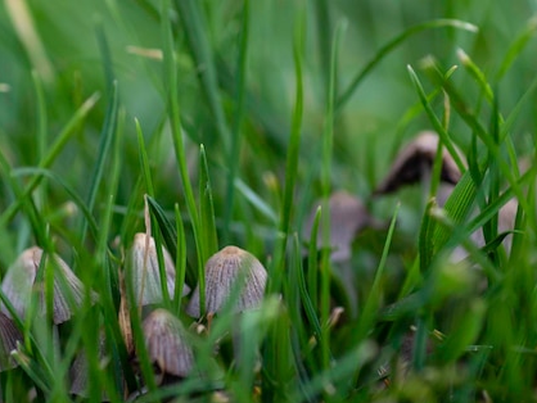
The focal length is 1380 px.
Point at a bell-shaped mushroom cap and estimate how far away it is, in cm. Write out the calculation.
Location: (35, 285)
Edges: (5, 274), (95, 298)
Size in pixels = sqrt((95 - 5)**2 + (298 - 274)**2) = 93 px
Actual size ~ 1.5 cm
Distance from the camera = focal length * actual size / size in pixels = 1380 * 1.5 / 93 = 22.3 cm
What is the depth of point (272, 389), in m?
0.212
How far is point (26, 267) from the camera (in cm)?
23.1
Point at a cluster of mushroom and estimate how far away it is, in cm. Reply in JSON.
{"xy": [72, 293], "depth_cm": 22.7}
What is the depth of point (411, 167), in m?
0.278
